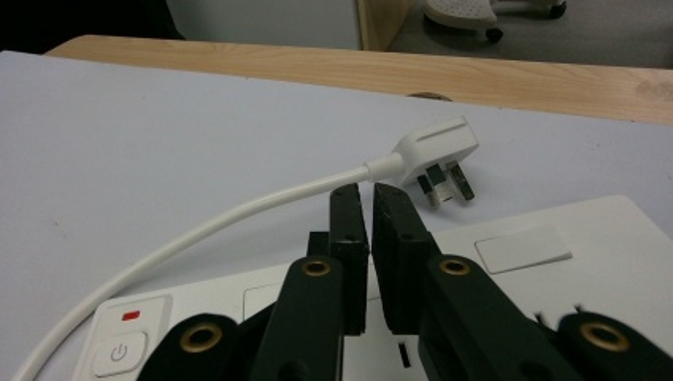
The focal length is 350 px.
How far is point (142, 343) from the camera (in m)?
0.120
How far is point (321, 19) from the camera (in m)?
1.314
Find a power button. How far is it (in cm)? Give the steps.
Pixel: (119, 353)
Endpoints: (94, 359), (144, 349)
Size in the image = √((144 - 94)² + (359 - 349)²) = 51 px
Real size ≈ 1.8 cm
Depth = focal length · real size / size in the image = 350 · 1.8 / 51 = 12.4 cm
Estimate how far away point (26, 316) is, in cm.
16.8
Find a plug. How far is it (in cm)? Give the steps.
Pixel: (434, 146)
Endpoints: (428, 128), (445, 201)
Size in the image = √((445 - 428)² + (201 - 128)²) = 75 px
Real size ≈ 3.4 cm
Depth = focal length · real size / size in the image = 350 · 3.4 / 75 = 15.9 cm
